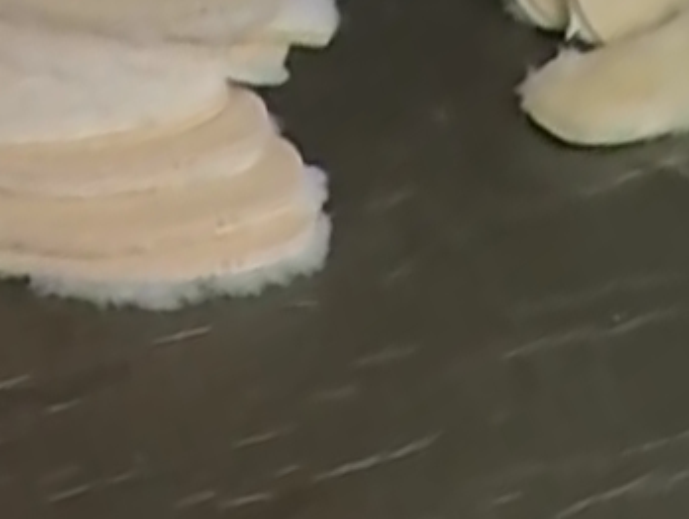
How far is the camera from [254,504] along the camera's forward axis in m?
0.438

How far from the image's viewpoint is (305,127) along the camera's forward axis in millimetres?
568

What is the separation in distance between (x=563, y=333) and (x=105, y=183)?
8.15 inches

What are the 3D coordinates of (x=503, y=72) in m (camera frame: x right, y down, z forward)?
(0.085, -0.100, 0.642)

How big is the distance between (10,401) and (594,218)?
282mm

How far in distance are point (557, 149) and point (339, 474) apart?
0.229 m

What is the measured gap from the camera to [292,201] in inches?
20.66

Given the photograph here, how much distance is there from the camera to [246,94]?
546 millimetres

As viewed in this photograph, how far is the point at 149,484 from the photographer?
43.9cm

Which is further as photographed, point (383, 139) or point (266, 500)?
point (383, 139)

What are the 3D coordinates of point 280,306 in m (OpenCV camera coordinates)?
(-0.028, 0.020, 0.518)

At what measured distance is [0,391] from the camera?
470 millimetres

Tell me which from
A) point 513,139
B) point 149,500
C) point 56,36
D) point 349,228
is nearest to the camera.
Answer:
point 149,500

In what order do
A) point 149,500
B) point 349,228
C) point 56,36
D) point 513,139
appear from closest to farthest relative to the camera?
1. point 149,500
2. point 56,36
3. point 349,228
4. point 513,139

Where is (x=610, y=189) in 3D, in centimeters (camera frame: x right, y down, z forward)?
(13.0, -3.4, 58.8)

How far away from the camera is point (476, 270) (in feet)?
1.767

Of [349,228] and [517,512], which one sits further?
[349,228]

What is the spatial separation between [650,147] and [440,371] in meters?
0.188

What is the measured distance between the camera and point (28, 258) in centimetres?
51.5

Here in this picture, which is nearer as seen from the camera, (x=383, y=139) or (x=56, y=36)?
(x=56, y=36)

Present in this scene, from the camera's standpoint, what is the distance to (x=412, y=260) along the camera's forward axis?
0.546 m

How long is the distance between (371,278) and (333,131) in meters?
0.085

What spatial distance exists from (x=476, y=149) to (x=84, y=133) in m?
0.201
